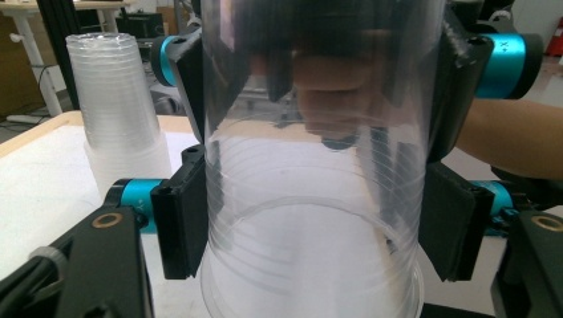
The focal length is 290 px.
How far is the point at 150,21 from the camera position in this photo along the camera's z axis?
2856 mm

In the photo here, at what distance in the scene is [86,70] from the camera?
224mm

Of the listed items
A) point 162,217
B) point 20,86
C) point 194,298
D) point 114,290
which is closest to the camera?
point 114,290

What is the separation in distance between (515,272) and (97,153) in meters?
0.292

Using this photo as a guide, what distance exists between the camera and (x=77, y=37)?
8.95 inches

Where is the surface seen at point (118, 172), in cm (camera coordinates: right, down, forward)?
(-14.8, 1.2, 26.0)

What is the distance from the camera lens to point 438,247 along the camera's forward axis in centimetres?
8.7

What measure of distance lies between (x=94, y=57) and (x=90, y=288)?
22.9 cm

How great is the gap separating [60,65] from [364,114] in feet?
4.255

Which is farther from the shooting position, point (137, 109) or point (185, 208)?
point (137, 109)

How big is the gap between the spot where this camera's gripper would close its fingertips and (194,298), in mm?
184

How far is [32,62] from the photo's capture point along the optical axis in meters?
1.614

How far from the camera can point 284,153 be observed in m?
0.068

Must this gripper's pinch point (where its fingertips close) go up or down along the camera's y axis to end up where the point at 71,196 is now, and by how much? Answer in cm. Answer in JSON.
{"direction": "down", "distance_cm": 3.7}

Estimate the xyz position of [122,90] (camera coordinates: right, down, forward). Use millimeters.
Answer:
(-133, -57, 239)

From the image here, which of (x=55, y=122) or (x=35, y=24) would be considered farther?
(x=35, y=24)

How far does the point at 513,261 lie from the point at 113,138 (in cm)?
27.6

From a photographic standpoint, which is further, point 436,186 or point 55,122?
point 55,122

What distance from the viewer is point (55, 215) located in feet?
1.015

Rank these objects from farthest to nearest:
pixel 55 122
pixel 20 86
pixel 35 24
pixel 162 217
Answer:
pixel 20 86
pixel 35 24
pixel 55 122
pixel 162 217

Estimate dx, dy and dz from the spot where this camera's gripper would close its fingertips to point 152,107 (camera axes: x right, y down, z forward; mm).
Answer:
(-133, -56, 159)

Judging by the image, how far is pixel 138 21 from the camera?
2770mm

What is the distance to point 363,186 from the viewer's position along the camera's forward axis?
0.070 meters

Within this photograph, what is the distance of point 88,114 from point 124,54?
0.199 ft

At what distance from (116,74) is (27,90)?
240.3 centimetres

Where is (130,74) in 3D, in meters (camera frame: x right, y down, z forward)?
(-0.127, -0.071, 0.241)

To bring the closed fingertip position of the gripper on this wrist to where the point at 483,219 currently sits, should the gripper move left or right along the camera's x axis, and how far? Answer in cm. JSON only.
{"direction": "right", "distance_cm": 4.2}
